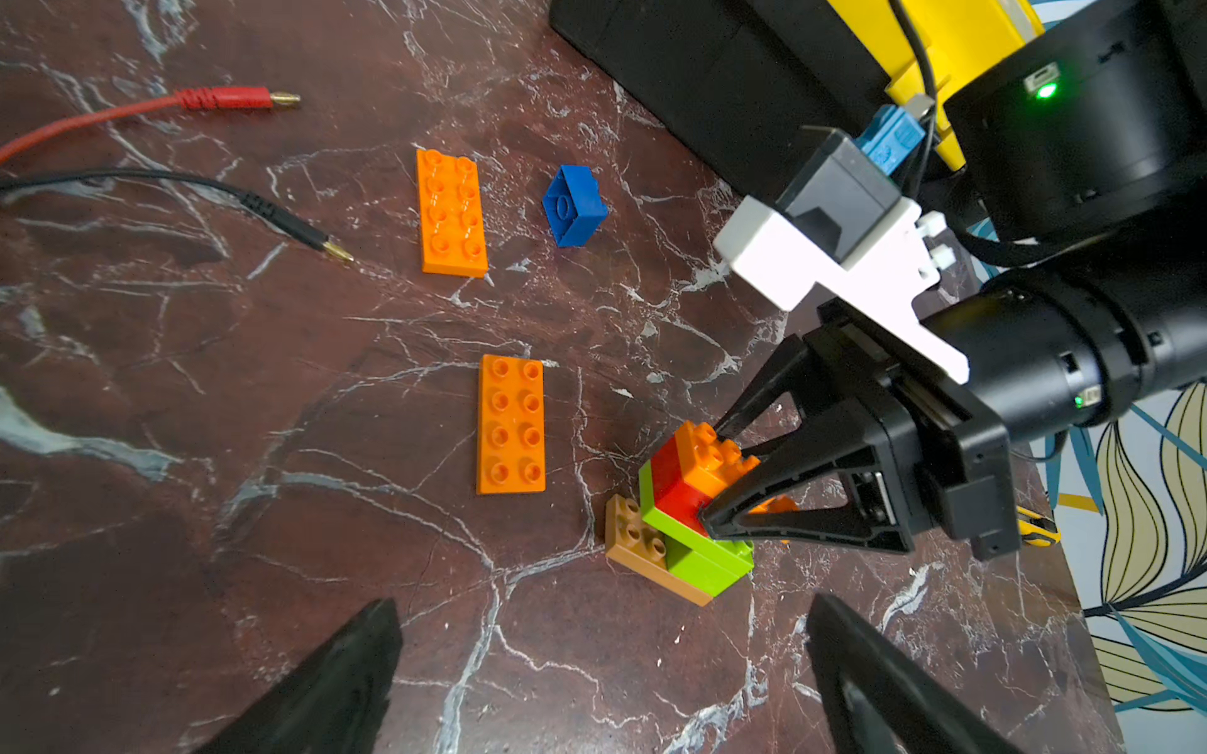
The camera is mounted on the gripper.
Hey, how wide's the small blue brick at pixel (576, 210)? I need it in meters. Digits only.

0.030

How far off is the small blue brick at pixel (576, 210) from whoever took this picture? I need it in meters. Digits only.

0.208

